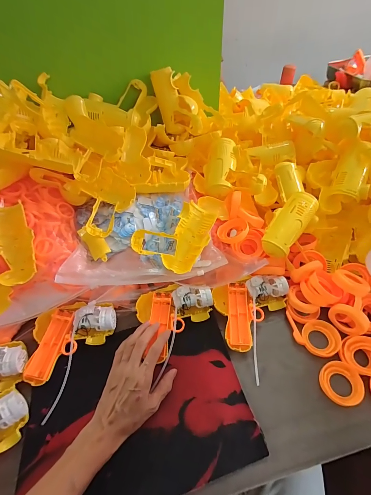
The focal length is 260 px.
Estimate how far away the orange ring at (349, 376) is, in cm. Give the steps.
Edges: (341, 361), (341, 406)
Physical span ~ 6.7 cm
Apparent span = 406 - 361 = 45 px
Distance = focal length * physical span / apparent span = 260 * 6.7 / 45 = 38.7 cm
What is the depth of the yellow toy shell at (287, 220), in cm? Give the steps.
Edges: (308, 193), (268, 254)
Physical span ~ 13.4 cm
Apparent span = sqrt((308 - 268)**2 + (254 - 193)**2) = 73 px
Distance = focal length * physical span / apparent span = 260 * 13.4 / 73 = 47.7 cm
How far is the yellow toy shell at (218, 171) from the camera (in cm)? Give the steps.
Edges: (226, 137), (215, 197)
Physical span ~ 12.7 cm
Apparent span = sqrt((226 - 215)**2 + (197 - 137)**2) = 61 px
Distance = focal length * physical span / apparent span = 260 * 12.7 / 61 = 54.1 cm
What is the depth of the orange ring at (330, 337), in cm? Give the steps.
Edges: (302, 338), (341, 338)
Physical span ~ 6.5 cm
Apparent span = 341 - 302 = 39 px
Distance = focal length * physical span / apparent span = 260 * 6.5 / 39 = 43.3 cm
